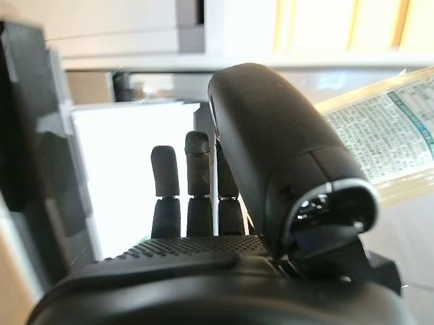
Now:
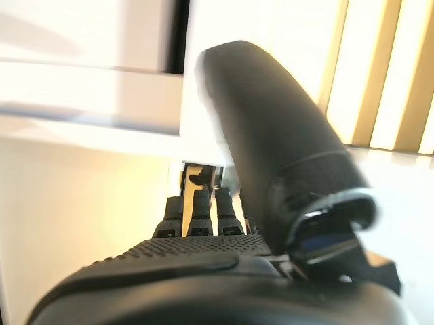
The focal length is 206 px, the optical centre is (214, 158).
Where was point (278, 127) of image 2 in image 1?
on the gripper
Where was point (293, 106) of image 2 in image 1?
on the gripper
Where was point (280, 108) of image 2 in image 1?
on the gripper
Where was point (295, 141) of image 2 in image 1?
on the gripper
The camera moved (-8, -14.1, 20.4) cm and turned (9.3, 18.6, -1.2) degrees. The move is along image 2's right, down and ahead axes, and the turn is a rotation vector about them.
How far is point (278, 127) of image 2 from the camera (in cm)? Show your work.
Match in image 1: it moves with the camera, so can't triangulate
Depth: about 5.5 cm
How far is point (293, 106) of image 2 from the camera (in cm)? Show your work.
Match in image 1: it moves with the camera, so can't triangulate
Depth: about 5.8 cm
